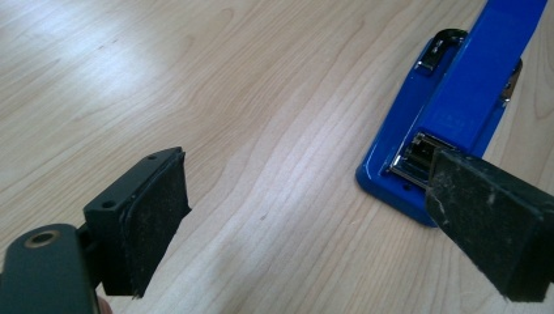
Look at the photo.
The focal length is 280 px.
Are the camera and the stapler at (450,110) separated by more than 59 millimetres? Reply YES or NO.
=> YES
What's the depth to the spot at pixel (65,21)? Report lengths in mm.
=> Approximately 218 millimetres
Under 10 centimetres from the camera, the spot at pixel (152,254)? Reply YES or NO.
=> YES
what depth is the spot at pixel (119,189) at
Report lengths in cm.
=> Approximately 7.1 centimetres
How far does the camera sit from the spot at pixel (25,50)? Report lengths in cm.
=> Approximately 20.3 centimetres
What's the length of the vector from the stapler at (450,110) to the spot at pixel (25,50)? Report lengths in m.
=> Approximately 0.275 metres
